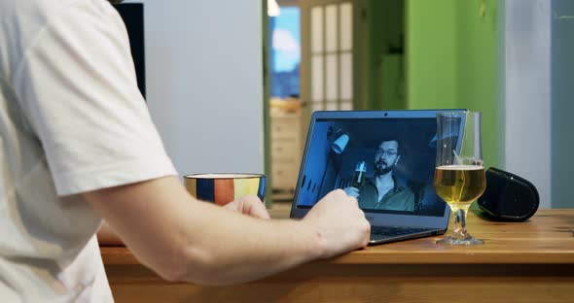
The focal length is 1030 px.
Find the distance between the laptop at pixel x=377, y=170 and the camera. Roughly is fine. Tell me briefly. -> Somewhere near 1.7 metres.
